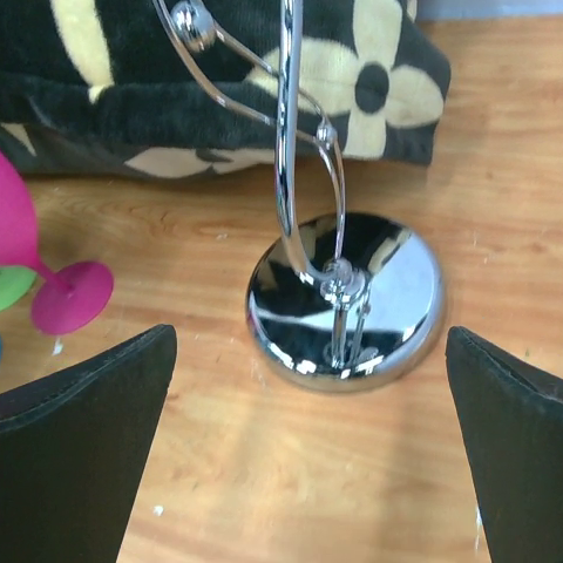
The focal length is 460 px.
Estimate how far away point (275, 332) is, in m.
0.315
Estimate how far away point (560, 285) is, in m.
0.320
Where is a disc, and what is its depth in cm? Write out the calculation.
Pixel: (291, 319)
Edge pixels: (256, 339), (440, 272)
Apparent span = √((440 - 256)² + (339 - 272)²) = 196 px
Real span ≈ 13.7 cm
Depth = focal length · real span / apparent span = 460 · 13.7 / 196 = 32.2 cm
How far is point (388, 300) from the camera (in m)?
0.313
